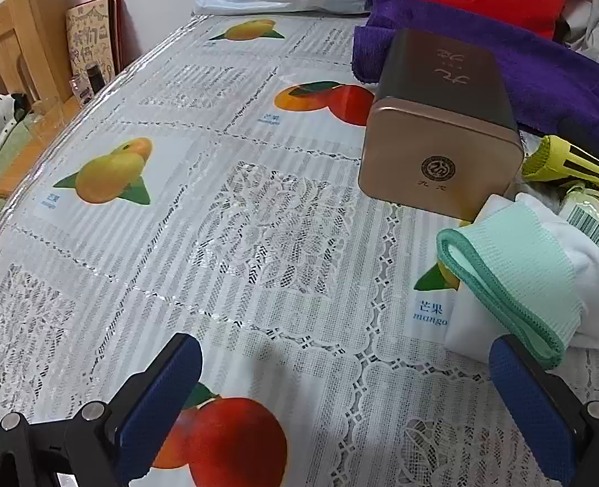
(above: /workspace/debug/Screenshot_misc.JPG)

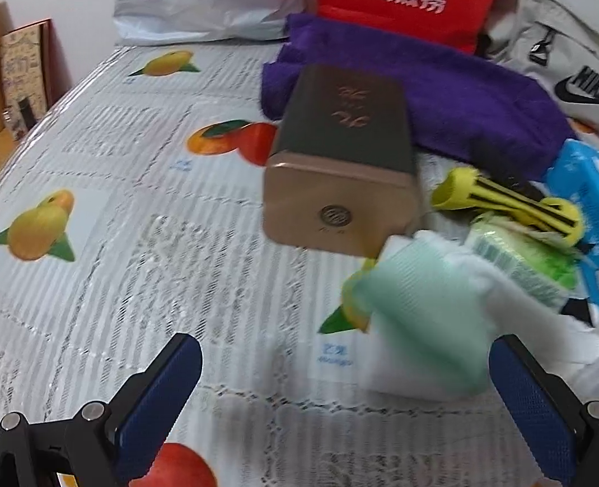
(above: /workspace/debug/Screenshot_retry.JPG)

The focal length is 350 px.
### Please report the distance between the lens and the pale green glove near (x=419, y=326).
14.2 centimetres

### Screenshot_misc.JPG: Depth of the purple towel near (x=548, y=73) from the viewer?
30.0 centimetres

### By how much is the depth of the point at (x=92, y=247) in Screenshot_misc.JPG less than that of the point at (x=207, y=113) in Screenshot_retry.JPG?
10.3 centimetres

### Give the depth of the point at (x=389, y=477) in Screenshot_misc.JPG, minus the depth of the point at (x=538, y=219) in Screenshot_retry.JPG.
-5.8 centimetres

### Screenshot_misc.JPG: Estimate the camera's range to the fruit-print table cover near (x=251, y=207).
19.0 centimetres

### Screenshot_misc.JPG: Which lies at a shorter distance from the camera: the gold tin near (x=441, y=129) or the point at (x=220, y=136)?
the gold tin near (x=441, y=129)

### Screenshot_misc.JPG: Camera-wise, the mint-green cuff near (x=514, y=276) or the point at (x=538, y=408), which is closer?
the point at (x=538, y=408)

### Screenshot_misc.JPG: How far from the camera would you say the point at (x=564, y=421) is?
5.3 centimetres

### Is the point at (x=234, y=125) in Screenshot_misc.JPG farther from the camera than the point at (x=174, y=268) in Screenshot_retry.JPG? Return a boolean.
true

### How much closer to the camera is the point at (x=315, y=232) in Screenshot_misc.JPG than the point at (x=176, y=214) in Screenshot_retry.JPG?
3.4 centimetres

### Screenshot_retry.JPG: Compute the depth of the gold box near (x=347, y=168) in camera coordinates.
16.2 centimetres

